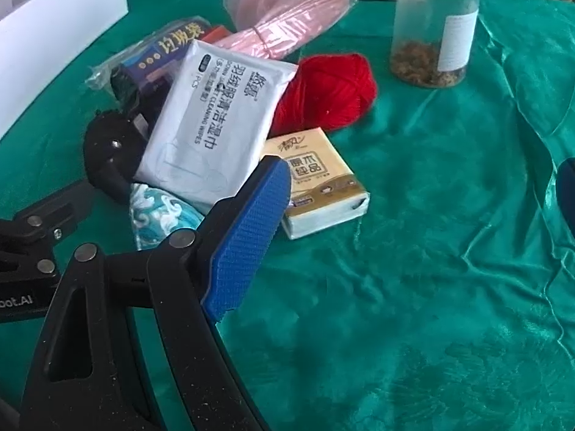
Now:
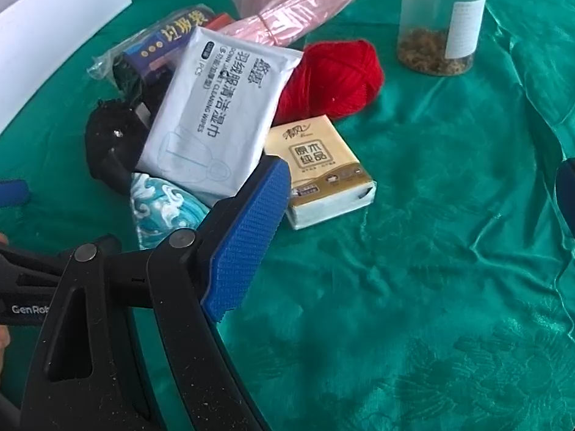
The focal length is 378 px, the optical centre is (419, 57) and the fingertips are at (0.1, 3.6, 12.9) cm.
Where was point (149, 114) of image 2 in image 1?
[147, 125]
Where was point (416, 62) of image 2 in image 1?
[409, 74]
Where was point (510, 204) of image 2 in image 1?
[501, 214]
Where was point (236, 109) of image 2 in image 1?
[232, 121]
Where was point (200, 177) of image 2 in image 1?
[197, 188]
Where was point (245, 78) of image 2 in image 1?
[241, 91]
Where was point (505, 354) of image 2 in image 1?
[496, 360]
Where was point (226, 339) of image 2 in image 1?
[224, 340]
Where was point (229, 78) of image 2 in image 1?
[226, 91]
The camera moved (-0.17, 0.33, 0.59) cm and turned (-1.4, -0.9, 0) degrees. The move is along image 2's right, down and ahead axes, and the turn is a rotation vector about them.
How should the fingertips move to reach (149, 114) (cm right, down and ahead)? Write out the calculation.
Same point in image 1: (147, 125)
Lens distortion: too large to triangulate
Depth by eye ≈ 21.5 cm
Right of the camera ≈ -19.2 cm
Down from the camera ≈ 4.0 cm
From the fingertips = (right, down, depth) - fingertips = (-19.2, 4.0, 21.5) - (0.1, 3.6, 12.9) = (-19.3, 0.4, 8.6) cm
Would closing now pinch that exact spot? no
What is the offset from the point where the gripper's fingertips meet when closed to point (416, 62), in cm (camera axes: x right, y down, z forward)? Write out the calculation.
Same point in image 1: (409, 74)
Lens distortion: small
With the camera's turn undone = (409, 74) rotated by (1.4, 0.9, 0) degrees = (415, 65)
Shift in y = 65 - 62 = 3 px, too small to triangulate
Depth by eye ≈ 37.3 cm
Right of the camera = (x - centre x) × depth / focal length = (416 - 419) × 37.3 / 378 = -0.3 cm
Down from the camera = (y - centre y) × depth / focal length = (62 - 57) × 37.3 / 378 = 0.5 cm
From the fingertips = (right, down, depth) - fingertips = (-0.3, 0.5, 37.3) - (0.1, 3.6, 12.9) = (-0.4, -3.1, 24.4) cm
Would closing now pinch that exact spot? no
